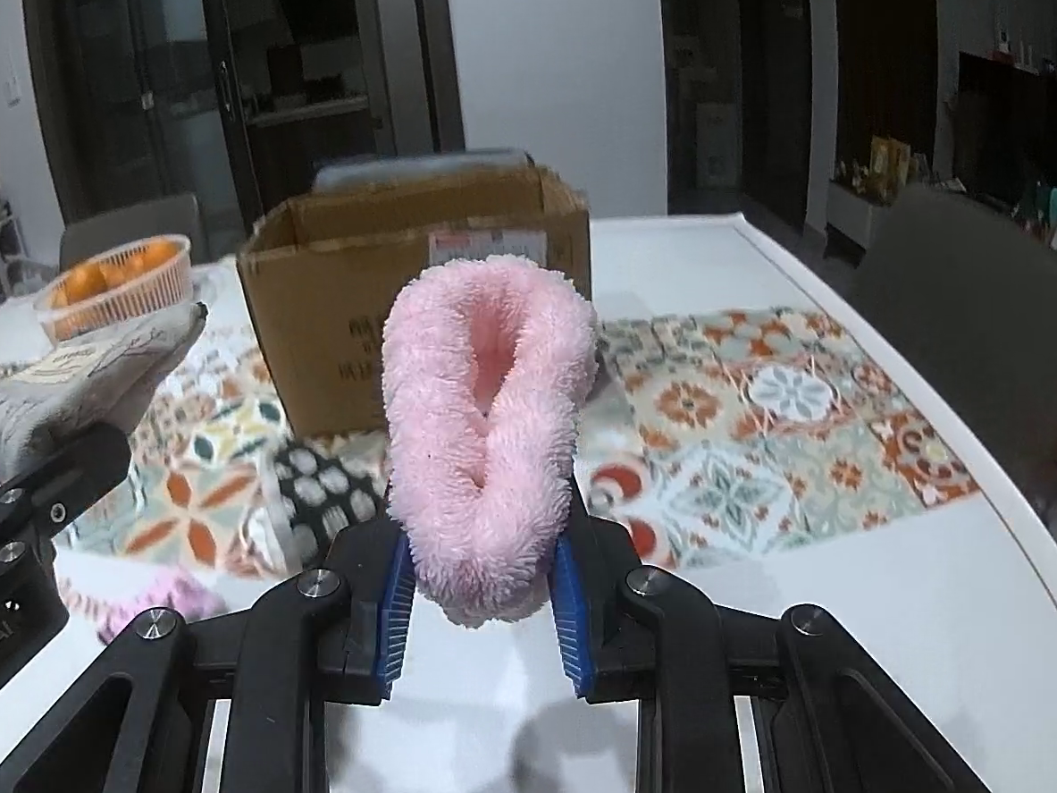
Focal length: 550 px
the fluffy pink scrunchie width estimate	0.04m
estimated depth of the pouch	0.12m
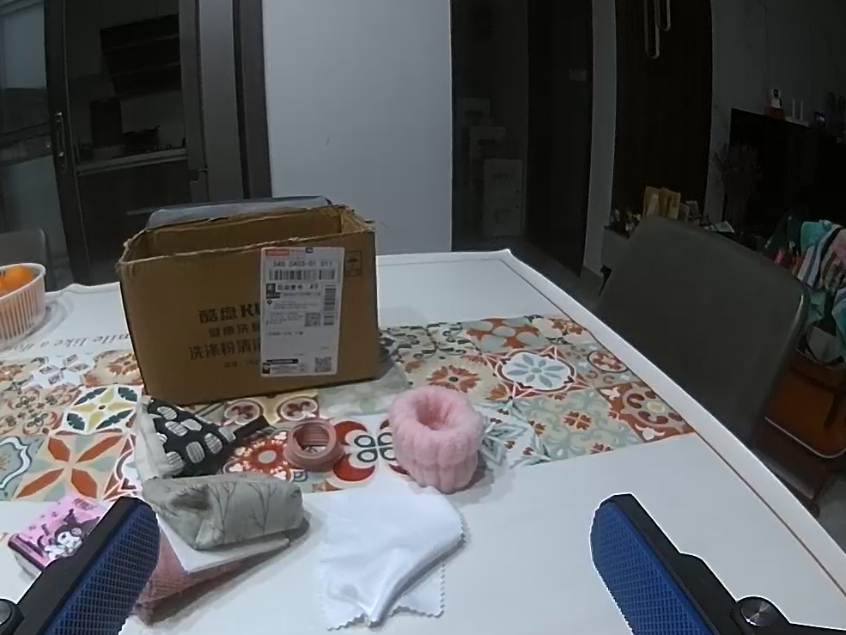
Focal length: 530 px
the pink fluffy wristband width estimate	0.06m
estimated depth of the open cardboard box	0.46m
